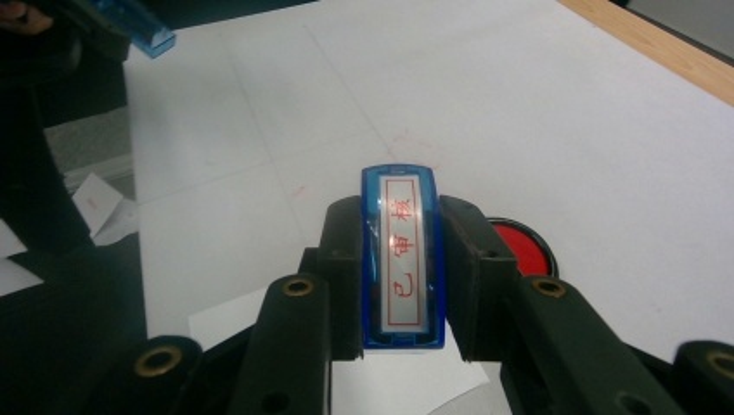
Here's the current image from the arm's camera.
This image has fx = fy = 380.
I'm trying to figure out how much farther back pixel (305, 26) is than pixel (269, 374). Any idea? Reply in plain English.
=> Close to 0.382m.
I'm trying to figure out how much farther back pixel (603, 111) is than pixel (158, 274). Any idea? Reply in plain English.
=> Close to 0.084m.
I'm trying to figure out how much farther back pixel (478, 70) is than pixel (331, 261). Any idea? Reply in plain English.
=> Close to 0.301m.
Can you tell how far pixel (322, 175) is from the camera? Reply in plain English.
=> Roughly 0.298m from the viewpoint.
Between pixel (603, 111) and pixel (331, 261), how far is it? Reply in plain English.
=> About 0.354m apart.
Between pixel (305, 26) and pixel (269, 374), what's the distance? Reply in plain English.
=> About 0.450m apart.
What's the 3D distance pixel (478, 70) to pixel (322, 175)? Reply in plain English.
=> They're about 0.200m apart.
